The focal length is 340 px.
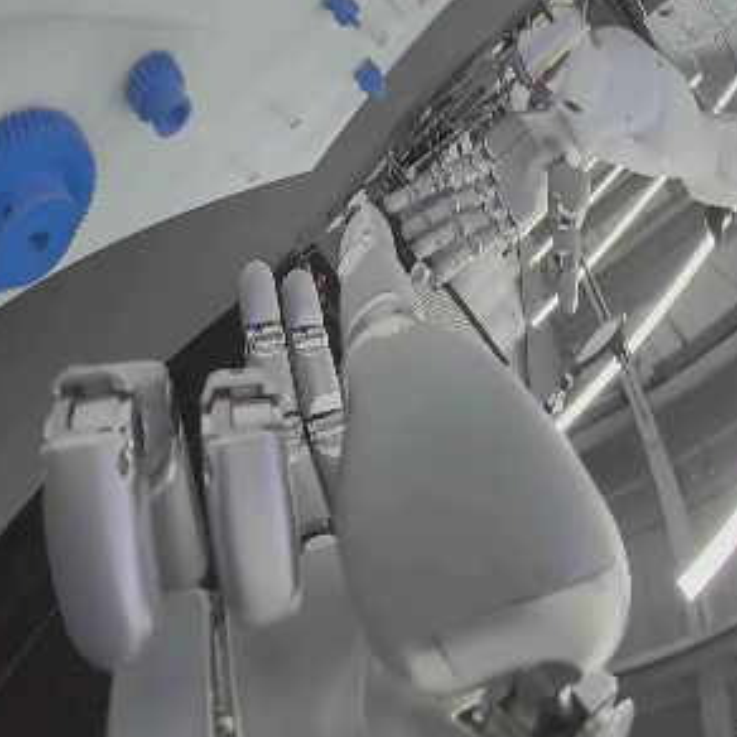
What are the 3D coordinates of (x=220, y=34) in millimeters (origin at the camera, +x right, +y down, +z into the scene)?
(-64, -108, 106)

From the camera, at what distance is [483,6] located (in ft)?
1.000

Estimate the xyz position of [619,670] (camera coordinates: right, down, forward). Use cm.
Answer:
(127.1, 132.2, 123.4)

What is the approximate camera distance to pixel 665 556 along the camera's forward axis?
1871 millimetres

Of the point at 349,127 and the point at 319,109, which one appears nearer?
the point at 319,109

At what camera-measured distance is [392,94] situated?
36.6 cm

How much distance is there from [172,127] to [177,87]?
0.48 inches

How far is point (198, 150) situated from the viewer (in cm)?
16.0

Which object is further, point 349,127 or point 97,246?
point 349,127

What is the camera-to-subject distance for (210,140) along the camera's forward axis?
0.163 metres

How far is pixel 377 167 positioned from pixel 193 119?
632mm

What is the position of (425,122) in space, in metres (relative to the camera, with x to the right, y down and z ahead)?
(0.107, -0.389, 0.594)

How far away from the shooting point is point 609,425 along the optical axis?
3061 mm

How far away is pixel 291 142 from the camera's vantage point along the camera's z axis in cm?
25.8

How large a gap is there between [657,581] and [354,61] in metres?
3.079

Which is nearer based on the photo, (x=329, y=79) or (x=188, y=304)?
(x=329, y=79)

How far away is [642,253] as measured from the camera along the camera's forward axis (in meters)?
3.333

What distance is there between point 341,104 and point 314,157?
67mm

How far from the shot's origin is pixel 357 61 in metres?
0.223

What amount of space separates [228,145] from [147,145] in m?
0.068

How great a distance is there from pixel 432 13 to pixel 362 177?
1.467 feet

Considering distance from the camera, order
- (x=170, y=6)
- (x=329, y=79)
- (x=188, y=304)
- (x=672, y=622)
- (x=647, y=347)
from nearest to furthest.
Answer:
(x=170, y=6) < (x=329, y=79) < (x=188, y=304) < (x=672, y=622) < (x=647, y=347)

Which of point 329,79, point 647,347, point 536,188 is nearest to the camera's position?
point 329,79
